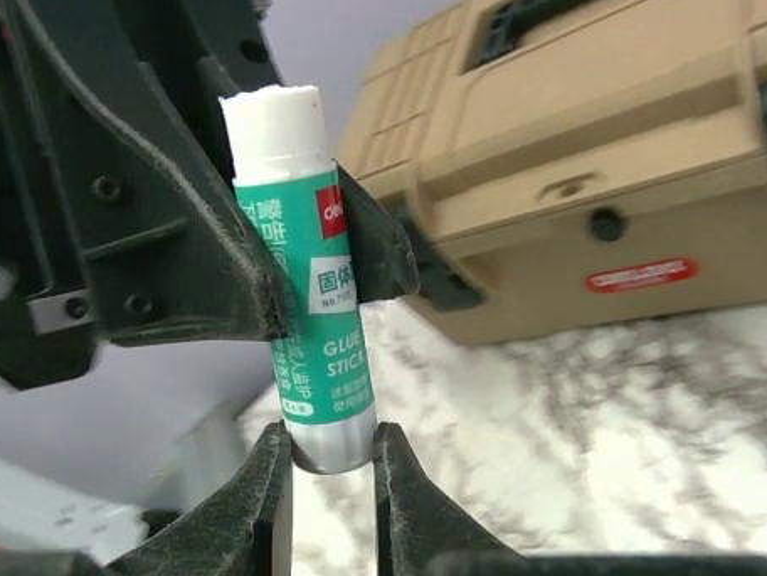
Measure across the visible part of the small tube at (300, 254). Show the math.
Actual size ≈ 7.3 cm
Edges: (265, 87), (347, 469)
Size in the image = sqrt((347 - 265)^2 + (469 - 87)^2) = 391 px
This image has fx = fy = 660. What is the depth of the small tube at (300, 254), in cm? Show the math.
Distance from the camera = focal length * actual size / size in the image = 660 * 7.3 / 391 = 12.3 cm
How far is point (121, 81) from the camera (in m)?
0.14
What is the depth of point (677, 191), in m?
0.36
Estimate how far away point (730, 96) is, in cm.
32.7
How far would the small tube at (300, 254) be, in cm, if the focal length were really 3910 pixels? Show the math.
Distance from the camera = focal length * actual size / size in the image = 3910 * 7.3 / 391 = 73.0 cm
